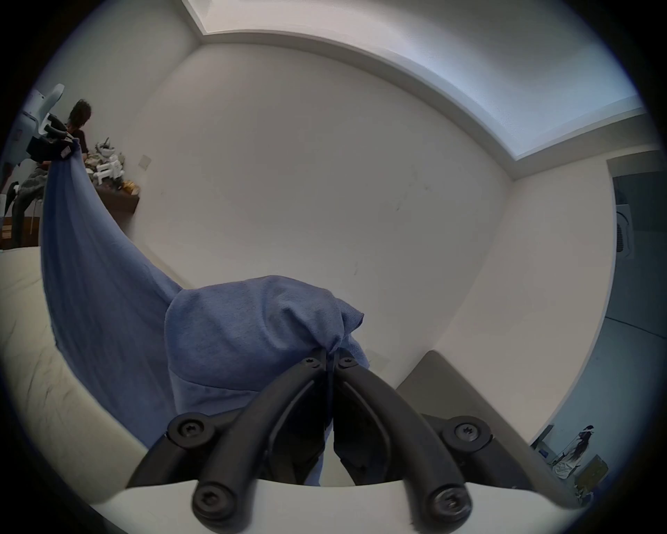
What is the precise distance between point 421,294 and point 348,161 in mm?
828

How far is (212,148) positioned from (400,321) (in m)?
1.55

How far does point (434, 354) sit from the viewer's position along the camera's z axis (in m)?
0.97

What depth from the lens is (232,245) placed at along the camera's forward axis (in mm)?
993

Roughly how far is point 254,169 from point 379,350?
1.24 m

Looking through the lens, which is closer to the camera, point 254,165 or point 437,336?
point 254,165

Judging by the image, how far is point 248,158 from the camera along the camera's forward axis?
0.95m

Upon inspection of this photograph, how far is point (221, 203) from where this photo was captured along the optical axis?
971 mm

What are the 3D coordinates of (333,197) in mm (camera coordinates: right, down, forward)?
(0, -360, 979)

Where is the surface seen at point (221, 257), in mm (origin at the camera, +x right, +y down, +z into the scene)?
(-633, -53, 998)

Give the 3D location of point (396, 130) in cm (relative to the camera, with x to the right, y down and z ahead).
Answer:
(37.0, -80.5, 94.6)

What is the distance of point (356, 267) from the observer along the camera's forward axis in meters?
1.01

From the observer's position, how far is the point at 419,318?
3.395 feet

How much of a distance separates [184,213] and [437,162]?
1.58m

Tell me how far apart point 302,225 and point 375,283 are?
1.584 ft

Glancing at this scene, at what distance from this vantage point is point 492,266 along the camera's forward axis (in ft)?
3.05

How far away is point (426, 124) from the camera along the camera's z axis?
94.1 cm

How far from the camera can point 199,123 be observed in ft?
3.00

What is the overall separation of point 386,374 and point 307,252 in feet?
2.82

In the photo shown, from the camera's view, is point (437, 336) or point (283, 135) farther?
point (437, 336)
